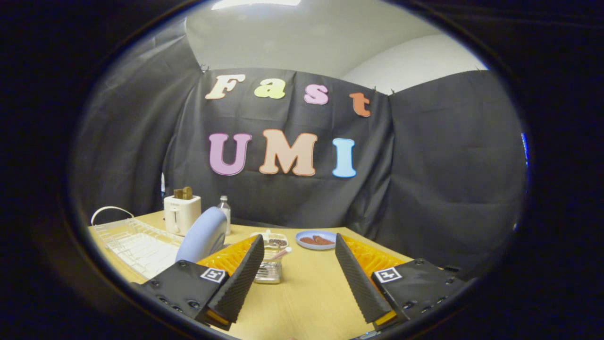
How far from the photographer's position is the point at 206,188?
83.8 centimetres

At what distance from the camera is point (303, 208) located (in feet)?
3.325

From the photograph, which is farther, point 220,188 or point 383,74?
point 383,74

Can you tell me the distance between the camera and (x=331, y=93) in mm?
1039

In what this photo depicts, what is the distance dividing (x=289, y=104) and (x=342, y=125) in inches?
16.54

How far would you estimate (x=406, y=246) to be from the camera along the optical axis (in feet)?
2.565

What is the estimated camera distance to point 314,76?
3.302ft

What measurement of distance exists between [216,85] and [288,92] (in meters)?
0.567

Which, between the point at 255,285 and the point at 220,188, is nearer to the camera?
the point at 255,285

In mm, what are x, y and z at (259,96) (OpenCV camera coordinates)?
(-317, -632, 903)

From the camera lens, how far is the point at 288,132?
966 millimetres

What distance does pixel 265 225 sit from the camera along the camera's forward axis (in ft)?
3.162

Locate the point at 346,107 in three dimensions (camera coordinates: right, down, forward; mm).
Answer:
(324, -616, 1066)

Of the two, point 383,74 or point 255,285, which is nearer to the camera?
point 255,285

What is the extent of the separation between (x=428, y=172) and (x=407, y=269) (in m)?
1.030

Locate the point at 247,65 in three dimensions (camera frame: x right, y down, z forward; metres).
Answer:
(-0.685, -1.492, 1.261)

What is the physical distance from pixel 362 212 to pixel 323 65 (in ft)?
6.354

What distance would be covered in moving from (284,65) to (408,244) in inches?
92.86

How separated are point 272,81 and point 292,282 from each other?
50.87 inches

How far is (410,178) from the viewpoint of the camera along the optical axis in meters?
0.909

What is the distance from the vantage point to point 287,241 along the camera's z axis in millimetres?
599

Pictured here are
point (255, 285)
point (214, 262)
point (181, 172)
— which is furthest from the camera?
point (181, 172)

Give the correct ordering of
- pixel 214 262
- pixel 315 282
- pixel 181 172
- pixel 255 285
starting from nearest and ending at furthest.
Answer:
pixel 214 262 → pixel 255 285 → pixel 315 282 → pixel 181 172
